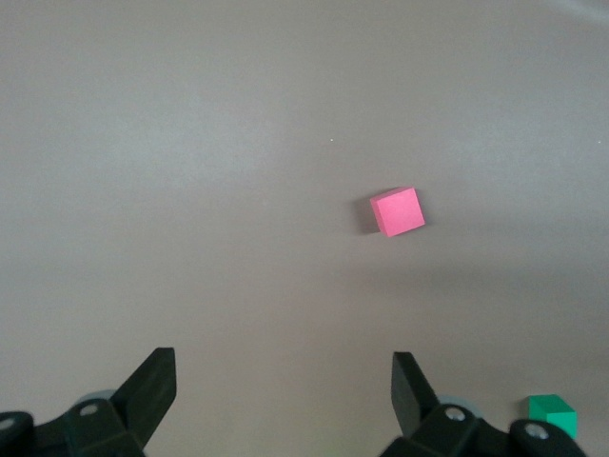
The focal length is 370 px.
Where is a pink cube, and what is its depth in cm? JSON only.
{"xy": [396, 207], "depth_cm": 55.2}
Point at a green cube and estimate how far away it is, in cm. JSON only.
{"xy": [548, 408], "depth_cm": 62.9}
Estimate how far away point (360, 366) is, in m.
0.651
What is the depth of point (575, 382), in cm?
65.5
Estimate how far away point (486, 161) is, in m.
0.599
